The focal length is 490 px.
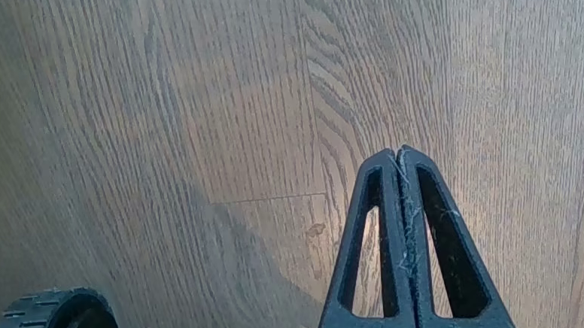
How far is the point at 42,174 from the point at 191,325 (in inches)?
8.73

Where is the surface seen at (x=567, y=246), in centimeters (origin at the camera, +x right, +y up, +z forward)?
(28.0, -8.4, 45.5)

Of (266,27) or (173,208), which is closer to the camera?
(266,27)

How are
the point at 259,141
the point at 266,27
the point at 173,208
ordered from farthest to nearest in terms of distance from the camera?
1. the point at 173,208
2. the point at 259,141
3. the point at 266,27

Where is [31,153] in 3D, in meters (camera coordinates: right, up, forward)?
(-0.249, 0.009, 0.505)

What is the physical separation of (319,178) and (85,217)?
246 millimetres

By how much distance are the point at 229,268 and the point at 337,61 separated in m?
0.25

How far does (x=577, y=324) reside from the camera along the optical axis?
1.593 ft

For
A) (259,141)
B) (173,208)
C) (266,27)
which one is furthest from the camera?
(173,208)

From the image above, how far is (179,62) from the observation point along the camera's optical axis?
450 mm

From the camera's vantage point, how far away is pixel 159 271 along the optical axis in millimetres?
538

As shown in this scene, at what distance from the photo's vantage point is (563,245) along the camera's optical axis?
0.46 m

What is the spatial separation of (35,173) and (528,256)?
502 millimetres

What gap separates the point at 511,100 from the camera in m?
0.41

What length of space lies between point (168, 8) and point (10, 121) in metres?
0.19

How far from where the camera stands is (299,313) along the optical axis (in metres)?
0.53

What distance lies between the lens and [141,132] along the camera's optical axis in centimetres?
48.0

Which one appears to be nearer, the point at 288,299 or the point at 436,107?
the point at 436,107

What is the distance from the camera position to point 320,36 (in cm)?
42.3

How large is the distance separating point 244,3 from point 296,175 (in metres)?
0.16

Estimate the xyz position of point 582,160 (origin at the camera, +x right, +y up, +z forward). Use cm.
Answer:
(27.4, 0.4, 42.3)

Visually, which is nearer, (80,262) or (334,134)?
(334,134)

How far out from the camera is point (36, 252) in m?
0.55
